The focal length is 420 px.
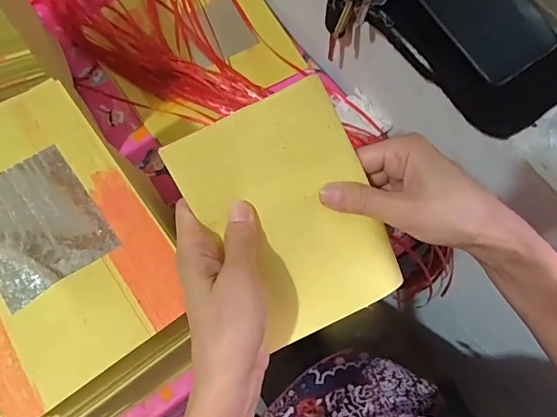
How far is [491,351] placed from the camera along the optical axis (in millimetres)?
666

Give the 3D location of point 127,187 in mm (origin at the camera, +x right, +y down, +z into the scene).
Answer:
(-122, -17, 347)

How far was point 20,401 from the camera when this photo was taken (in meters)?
0.291

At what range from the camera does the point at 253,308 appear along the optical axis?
0.823 feet

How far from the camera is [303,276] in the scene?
29.7cm

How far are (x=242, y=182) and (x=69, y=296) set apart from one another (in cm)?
15.1

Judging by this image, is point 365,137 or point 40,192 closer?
point 40,192

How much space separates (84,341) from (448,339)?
2.203 feet

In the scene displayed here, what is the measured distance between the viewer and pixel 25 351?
301 mm

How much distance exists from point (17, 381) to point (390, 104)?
17.80 inches

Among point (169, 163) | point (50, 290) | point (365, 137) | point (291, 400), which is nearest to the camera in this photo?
point (169, 163)

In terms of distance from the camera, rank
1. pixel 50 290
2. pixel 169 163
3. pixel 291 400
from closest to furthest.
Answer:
pixel 169 163 → pixel 50 290 → pixel 291 400

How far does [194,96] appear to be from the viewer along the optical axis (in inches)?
22.10

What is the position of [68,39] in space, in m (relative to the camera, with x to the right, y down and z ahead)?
(-0.294, -0.238, 0.604)

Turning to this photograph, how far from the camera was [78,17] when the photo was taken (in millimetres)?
612

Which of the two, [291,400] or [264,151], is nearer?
[264,151]

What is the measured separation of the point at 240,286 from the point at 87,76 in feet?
1.531

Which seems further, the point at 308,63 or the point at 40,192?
the point at 308,63

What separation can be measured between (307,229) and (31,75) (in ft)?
0.988

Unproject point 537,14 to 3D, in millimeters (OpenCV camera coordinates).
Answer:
(244, -183, 395)

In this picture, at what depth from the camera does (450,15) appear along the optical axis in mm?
446

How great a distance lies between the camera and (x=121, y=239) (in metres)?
0.330

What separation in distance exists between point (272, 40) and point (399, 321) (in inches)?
25.87
